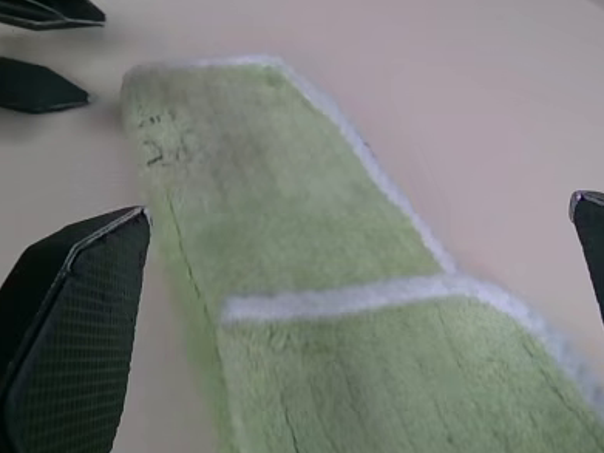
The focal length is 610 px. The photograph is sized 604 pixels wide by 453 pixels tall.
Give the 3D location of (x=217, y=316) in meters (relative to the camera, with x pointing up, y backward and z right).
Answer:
(-0.033, -0.233, -0.032)

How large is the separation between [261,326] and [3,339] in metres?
0.170

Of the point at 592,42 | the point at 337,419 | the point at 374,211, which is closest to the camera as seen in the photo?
the point at 337,419

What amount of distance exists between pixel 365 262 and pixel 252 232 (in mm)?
50

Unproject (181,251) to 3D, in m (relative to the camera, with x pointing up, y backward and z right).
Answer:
(-0.010, -0.258, -0.050)

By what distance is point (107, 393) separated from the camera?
0.081m

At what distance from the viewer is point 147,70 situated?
1.170 feet

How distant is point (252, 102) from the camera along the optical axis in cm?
34.5

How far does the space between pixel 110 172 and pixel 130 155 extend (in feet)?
0.049

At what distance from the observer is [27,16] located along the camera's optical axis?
0.264 metres

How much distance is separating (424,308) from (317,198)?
0.246 feet

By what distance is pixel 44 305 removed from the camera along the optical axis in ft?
0.218

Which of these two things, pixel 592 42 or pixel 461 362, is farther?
pixel 592 42

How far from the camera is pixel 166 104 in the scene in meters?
0.334

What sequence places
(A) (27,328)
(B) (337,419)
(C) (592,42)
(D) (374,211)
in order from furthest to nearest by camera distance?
(C) (592,42), (D) (374,211), (B) (337,419), (A) (27,328)

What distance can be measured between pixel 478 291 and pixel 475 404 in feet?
0.176

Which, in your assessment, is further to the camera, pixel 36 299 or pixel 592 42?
pixel 592 42

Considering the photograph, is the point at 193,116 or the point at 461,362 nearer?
the point at 461,362

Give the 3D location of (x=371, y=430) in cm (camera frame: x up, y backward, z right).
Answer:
(-6.7, -20.5, 2.3)

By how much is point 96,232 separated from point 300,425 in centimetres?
14.0

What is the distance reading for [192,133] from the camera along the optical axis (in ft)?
1.042

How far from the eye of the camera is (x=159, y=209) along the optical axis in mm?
276

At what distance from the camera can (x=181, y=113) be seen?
330 mm
